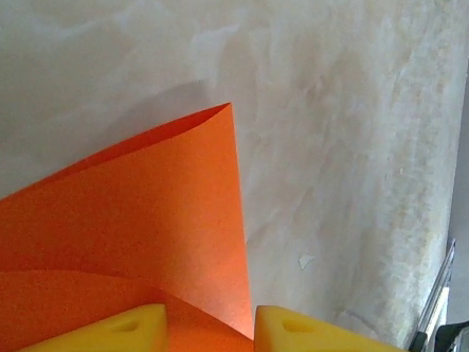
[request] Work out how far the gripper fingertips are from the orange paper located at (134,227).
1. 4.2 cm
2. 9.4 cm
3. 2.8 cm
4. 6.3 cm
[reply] 3
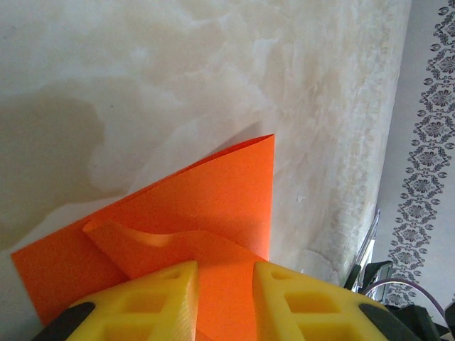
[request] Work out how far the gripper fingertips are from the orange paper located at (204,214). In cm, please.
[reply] 2.2 cm
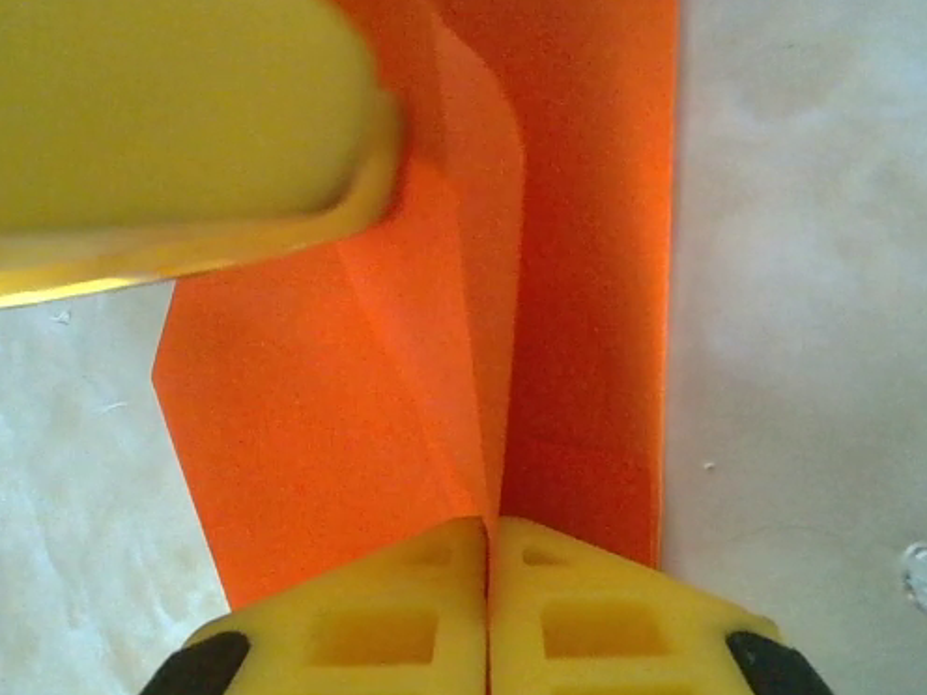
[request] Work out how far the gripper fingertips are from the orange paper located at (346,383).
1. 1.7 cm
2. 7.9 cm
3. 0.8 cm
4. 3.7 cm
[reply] 4
